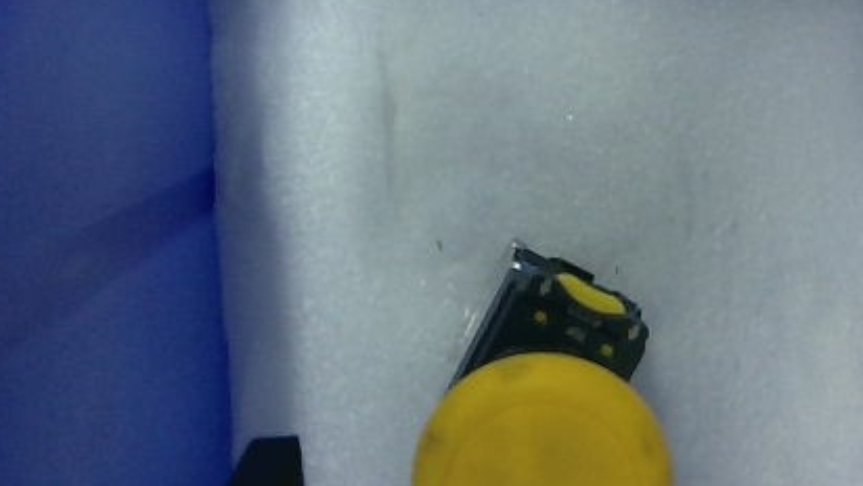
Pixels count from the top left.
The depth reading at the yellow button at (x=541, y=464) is 6 inches.
